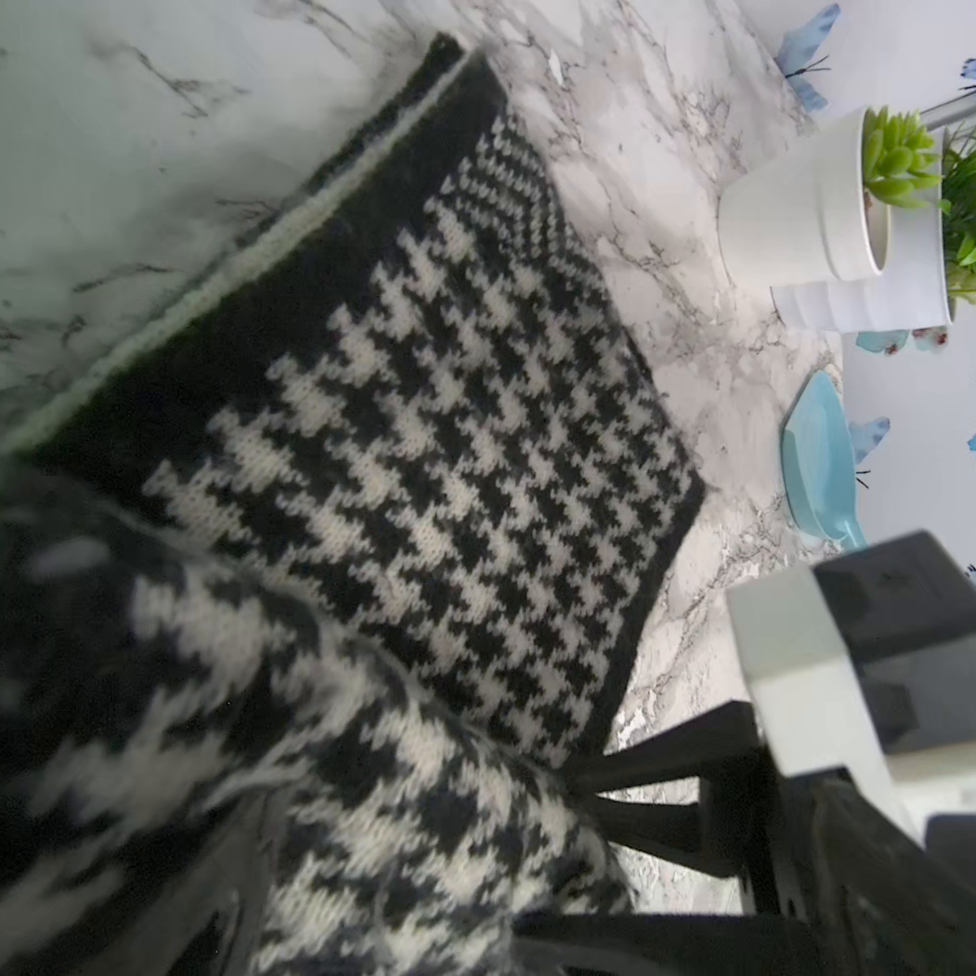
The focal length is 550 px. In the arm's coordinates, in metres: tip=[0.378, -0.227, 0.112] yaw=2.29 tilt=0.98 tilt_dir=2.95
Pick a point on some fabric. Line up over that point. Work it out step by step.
Fabric: at (382, 415)
Where the gripper would land: (386, 745)
Error right in the image ≈ 0.020 m
Error up in the image ≈ 0.079 m
Image right, in the arm's axes = (cos(yaw), sin(yaw)) = (cos(2.29), sin(2.29)) = (-0.659, 0.752)
Image up, in the arm's axes = (-sin(yaw), cos(yaw)) = (-0.752, -0.659)
Move = error right × image right + error up × image up = 0.020 × (-0.659, 0.752) + 0.079 × (-0.752, -0.659) = (-0.073, -0.037) m
Target = tip + move = (0.378, -0.227) + (-0.073, -0.037) = (0.305, -0.264) m
Length of the move = √((-0.073)² + (-0.037)²) = 0.082 m
Lined up to begin with (within 0.02 m)? 0.082 ≥ 0.02, so no
